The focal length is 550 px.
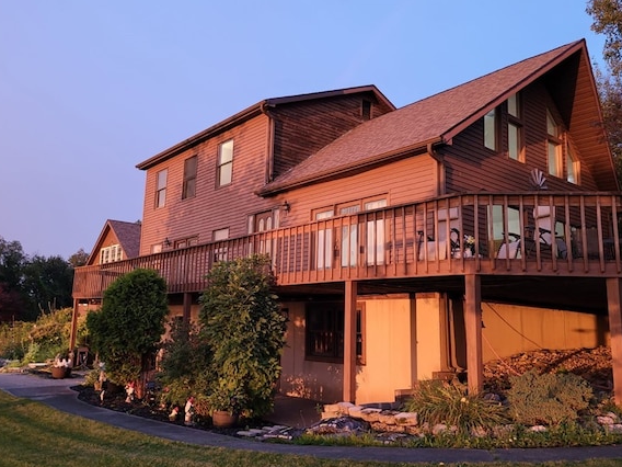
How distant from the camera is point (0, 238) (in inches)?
1890

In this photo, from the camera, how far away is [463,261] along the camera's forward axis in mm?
8770

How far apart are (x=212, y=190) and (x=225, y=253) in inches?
218

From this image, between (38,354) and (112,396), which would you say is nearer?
(112,396)

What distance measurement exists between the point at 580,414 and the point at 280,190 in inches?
374

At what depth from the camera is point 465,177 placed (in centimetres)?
1223

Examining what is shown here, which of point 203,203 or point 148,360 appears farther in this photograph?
point 203,203

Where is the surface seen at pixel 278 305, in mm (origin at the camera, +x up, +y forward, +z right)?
(-1416, 10794, -639)

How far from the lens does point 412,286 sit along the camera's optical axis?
1133 centimetres

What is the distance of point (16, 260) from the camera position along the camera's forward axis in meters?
42.5

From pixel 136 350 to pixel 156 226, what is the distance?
395 inches

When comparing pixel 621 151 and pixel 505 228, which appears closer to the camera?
pixel 505 228

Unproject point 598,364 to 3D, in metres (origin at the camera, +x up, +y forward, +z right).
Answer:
(-3.09, 13.08, 6.80)

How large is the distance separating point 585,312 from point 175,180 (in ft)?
49.9

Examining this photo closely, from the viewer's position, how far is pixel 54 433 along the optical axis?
8.74 meters

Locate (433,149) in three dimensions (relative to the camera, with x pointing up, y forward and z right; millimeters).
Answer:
(1727, 11318, 2513)

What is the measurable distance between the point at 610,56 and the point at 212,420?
1823cm

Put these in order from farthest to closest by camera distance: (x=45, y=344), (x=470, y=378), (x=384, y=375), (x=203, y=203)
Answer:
(x=45, y=344), (x=203, y=203), (x=384, y=375), (x=470, y=378)

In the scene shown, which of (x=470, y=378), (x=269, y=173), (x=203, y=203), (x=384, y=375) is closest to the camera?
(x=470, y=378)

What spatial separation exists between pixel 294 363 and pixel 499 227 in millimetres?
6526

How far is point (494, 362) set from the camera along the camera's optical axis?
12225 millimetres

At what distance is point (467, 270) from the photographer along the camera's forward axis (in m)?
8.72

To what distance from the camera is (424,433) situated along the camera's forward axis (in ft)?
24.7
